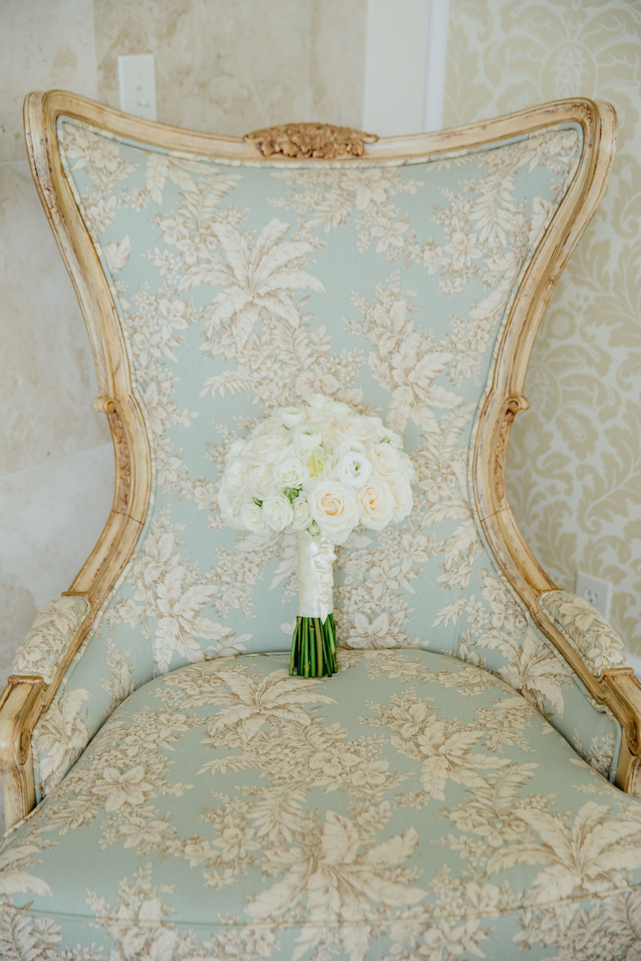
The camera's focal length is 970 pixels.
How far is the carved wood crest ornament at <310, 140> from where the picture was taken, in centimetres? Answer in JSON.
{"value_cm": 142.9}

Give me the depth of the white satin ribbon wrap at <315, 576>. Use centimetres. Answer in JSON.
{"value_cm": 129.2}

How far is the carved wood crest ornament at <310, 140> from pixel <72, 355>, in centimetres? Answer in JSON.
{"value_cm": 54.9}

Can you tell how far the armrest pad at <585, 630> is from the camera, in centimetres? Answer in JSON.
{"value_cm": 122.4}

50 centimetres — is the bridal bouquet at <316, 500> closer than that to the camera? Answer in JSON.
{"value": false}

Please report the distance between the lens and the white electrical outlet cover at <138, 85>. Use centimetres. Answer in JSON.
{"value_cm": 161.8}

